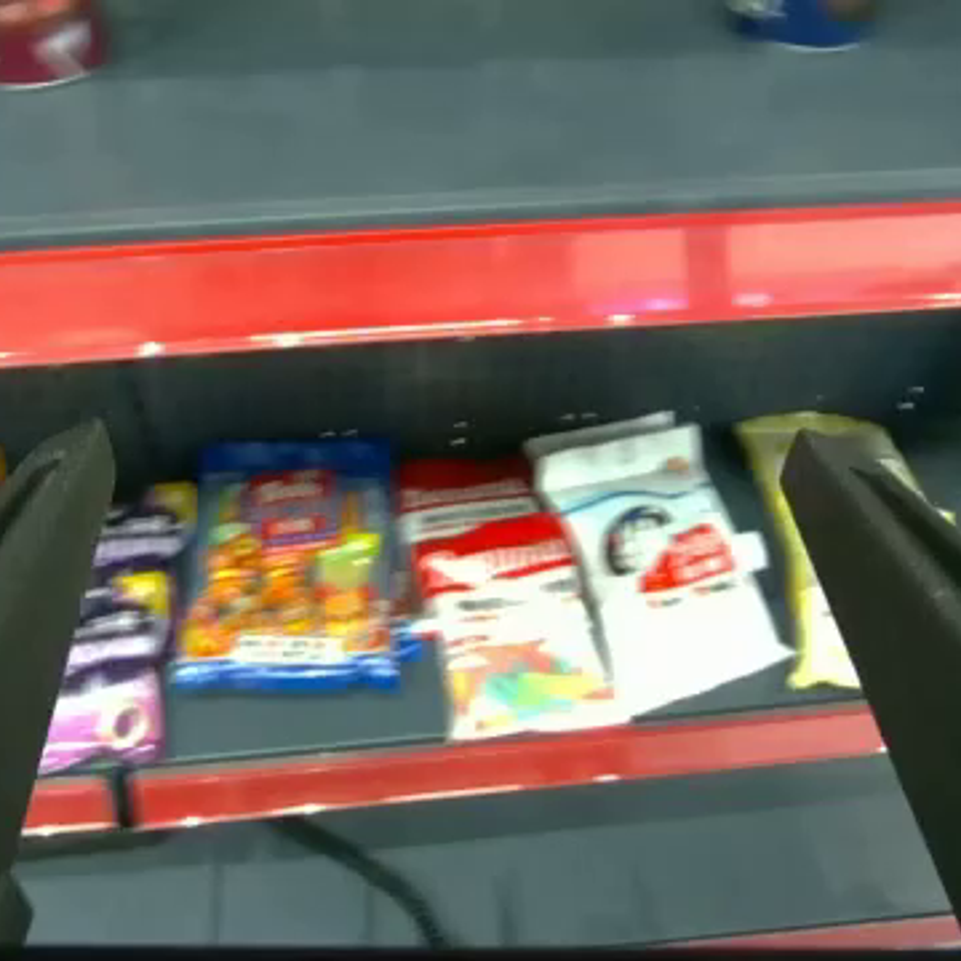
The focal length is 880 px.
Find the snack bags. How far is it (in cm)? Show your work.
Location: (297, 559)
Opposite edges: (193, 567), (393, 567)
Span in pixels = 393 - 193 = 200 px
Real span ~ 15.5 cm
Depth = focal length * real span / span in pixels = 880 * 15.5 / 200 = 68.2 cm
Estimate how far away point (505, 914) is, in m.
0.92
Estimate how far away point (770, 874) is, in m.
0.94
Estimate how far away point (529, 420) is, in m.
0.80
